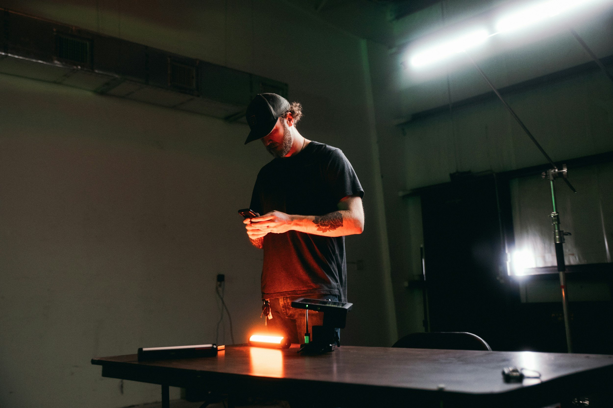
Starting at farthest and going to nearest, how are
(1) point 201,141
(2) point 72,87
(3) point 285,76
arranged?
(3) point 285,76 → (1) point 201,141 → (2) point 72,87

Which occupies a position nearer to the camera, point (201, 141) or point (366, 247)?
point (201, 141)

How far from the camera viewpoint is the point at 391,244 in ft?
19.4

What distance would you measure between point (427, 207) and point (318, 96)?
2.02 m

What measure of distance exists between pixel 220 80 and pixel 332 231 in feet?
9.24

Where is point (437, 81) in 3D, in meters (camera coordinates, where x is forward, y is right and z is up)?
(5.97, 1.78, 1.67)

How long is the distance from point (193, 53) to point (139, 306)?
249 centimetres

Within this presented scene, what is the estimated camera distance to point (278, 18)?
5.26m

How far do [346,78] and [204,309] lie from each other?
11.8ft

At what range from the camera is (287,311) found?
167cm

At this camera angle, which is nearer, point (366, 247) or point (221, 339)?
point (221, 339)

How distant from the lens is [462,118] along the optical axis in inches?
224

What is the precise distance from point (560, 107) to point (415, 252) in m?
2.46

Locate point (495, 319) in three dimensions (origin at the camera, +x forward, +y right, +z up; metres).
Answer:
(4.87, 2.09, -1.28)

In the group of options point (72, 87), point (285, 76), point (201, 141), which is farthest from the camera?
point (285, 76)

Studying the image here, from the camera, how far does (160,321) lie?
3893 millimetres

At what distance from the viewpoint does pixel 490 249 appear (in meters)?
5.07

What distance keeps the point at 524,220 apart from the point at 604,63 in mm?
1809

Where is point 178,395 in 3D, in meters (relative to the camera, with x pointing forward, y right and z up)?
(3.85, -1.12, -1.68)

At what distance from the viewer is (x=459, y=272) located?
5277mm

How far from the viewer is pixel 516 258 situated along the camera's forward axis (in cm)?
496

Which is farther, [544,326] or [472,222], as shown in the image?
[472,222]

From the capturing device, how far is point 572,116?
478 centimetres
